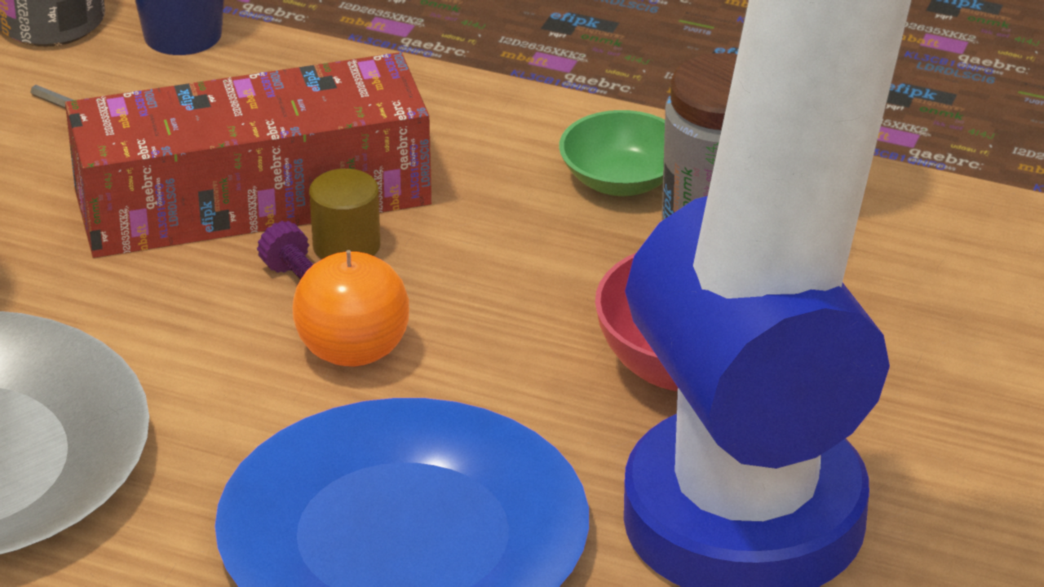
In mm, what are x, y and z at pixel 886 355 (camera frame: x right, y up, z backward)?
(181, -31, -1518)

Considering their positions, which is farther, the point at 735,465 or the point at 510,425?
the point at 510,425

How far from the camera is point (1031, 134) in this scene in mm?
3565

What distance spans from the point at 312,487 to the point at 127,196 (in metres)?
0.25

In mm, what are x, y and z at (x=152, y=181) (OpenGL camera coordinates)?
(-216, 66, -1794)

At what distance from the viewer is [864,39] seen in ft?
4.64

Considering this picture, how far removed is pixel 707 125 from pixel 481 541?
0.28m

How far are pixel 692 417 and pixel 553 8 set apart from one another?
89.10 inches

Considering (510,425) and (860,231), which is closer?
(510,425)

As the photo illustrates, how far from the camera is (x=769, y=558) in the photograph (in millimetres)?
1560

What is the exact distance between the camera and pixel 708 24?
3.75 meters

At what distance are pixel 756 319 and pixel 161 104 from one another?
1.606ft

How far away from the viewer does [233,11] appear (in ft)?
12.40

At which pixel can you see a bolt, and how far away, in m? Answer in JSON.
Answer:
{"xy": [285, 249], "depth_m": 1.792}

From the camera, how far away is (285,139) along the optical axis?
180.1 cm

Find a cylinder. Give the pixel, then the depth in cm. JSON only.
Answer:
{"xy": [345, 213], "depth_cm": 178.6}

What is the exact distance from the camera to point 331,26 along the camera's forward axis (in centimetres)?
375.2

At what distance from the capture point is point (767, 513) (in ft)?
5.17
